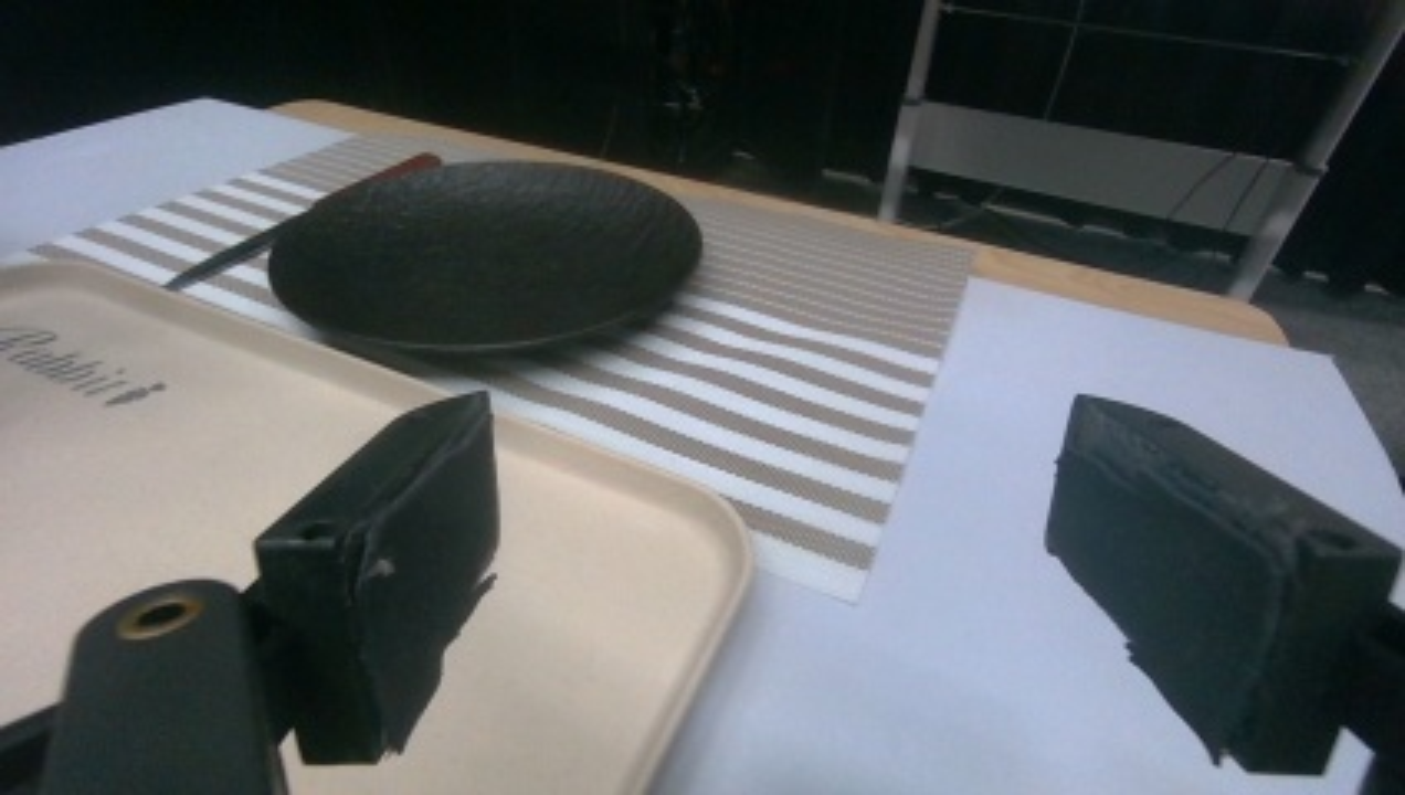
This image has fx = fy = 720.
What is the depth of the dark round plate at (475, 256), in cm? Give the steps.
Physical size ≈ 20.0 cm
Edges: (273, 256), (697, 256)
Apparent size = 697 - 273 = 424 px
Distance from the camera = focal length · physical size / apparent size = 720 · 20.0 / 424 = 34.0 cm
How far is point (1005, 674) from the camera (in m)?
0.21
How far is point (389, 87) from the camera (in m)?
1.55
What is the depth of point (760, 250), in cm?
42.0
